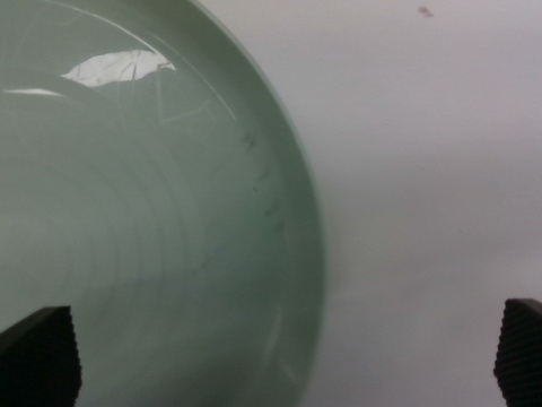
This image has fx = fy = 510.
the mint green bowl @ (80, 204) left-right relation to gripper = left
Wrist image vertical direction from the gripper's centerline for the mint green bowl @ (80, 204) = up
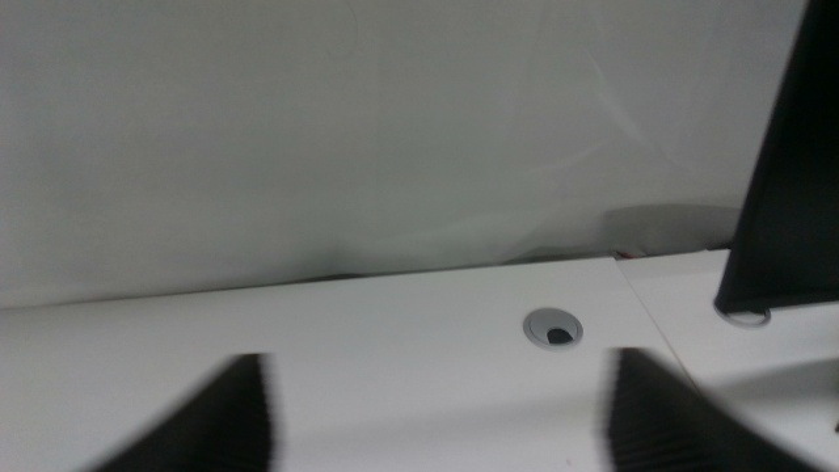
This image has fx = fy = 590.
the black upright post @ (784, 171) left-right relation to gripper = right
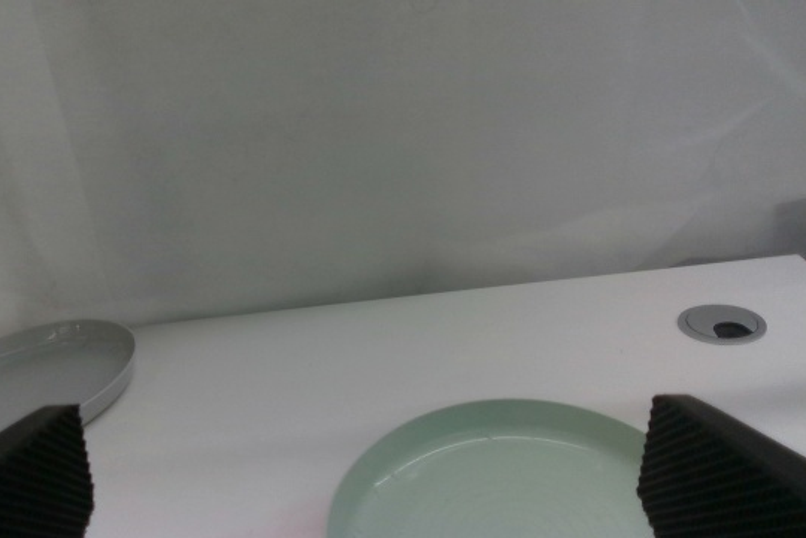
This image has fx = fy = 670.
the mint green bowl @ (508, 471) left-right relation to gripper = right
